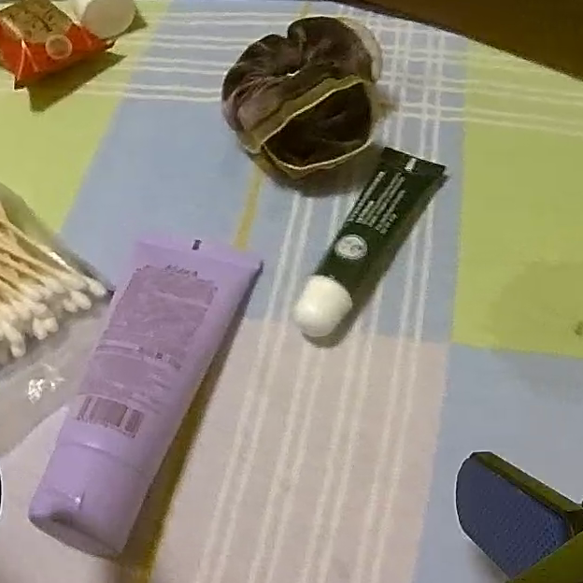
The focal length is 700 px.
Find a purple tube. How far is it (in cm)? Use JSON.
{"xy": [171, 315], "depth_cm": 21.6}
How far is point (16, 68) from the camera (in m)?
0.29
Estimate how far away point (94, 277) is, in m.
0.24
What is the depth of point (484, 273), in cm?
22.4
